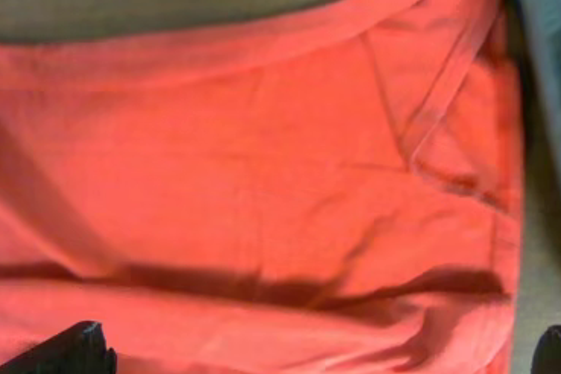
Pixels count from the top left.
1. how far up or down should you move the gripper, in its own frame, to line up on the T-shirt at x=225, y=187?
0.076 meters down
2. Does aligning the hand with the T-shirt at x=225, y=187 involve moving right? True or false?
False
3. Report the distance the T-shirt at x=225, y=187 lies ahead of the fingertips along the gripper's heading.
About 0.220 meters
